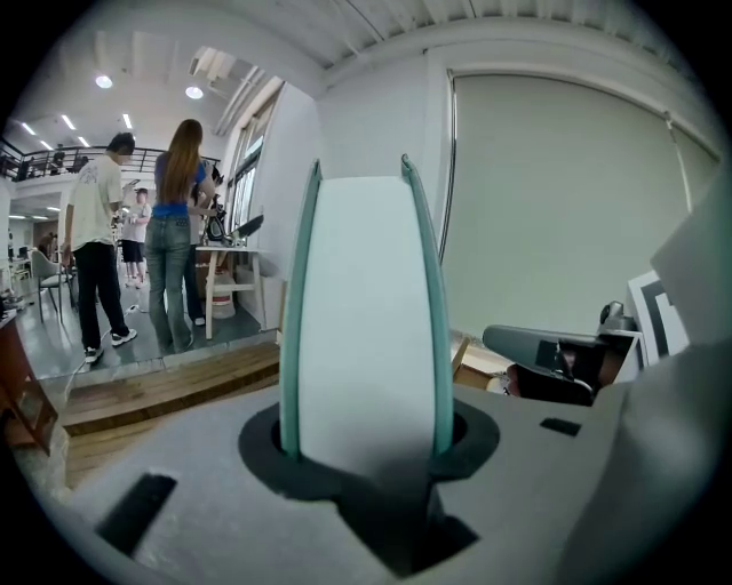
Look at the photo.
Pixel (484,273) sits 82.5 centimeters from the camera.
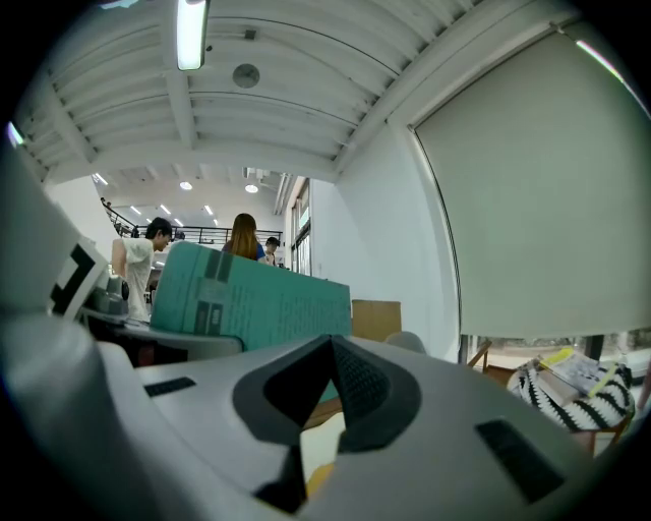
Pixel (399,230) sits 112.6 centimeters from the camera.
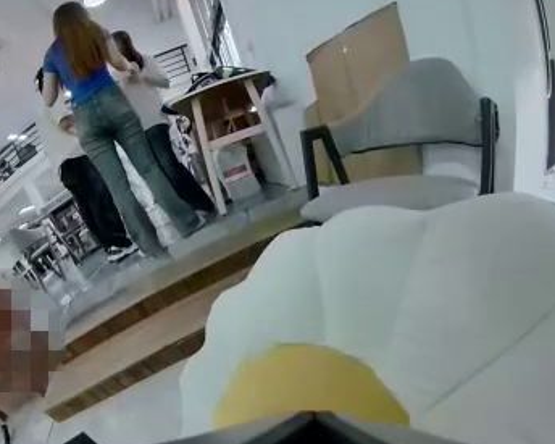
Pixel (154,280) sits 132.9 centimeters from the camera.
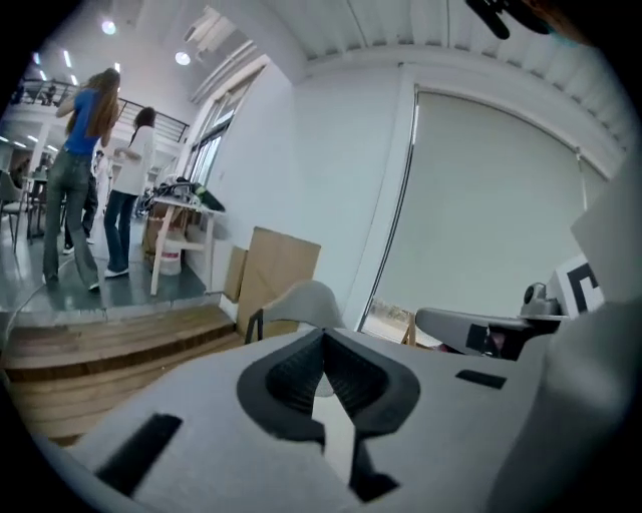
Pixel (286,160) sits 111.1 centimeters from the camera.
